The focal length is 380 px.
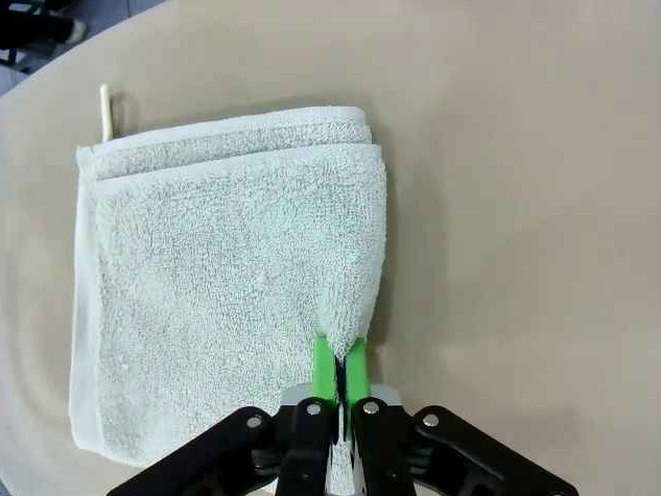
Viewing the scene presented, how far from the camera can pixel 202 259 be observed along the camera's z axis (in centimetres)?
15.8

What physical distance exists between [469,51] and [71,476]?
1.637 ft

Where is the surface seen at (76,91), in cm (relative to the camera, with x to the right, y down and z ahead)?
(-17.1, -10.7, 20.0)

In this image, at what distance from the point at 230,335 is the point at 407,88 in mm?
132

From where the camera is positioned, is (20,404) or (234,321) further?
(20,404)

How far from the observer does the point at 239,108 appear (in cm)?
17.0

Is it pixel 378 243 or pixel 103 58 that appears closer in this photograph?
pixel 378 243

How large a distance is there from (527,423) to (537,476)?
0.10 meters

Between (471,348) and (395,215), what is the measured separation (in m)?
0.07

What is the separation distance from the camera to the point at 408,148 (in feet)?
0.50

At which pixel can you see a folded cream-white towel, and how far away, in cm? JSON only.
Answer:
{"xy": [225, 290], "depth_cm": 15.8}

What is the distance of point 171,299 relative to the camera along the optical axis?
165mm

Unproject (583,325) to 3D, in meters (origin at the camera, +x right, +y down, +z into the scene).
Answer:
(0.114, 0.034, 0.141)

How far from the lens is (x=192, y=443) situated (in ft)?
0.29

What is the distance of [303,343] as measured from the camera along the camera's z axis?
5.97 inches

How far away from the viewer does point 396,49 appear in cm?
14.7

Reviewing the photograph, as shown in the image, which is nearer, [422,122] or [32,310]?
[422,122]

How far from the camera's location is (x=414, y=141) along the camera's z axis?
0.498 feet
